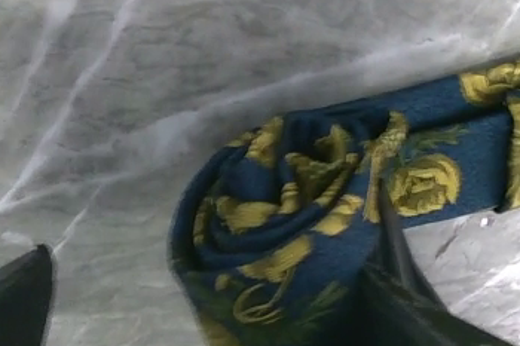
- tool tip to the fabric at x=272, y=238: 3.5 cm
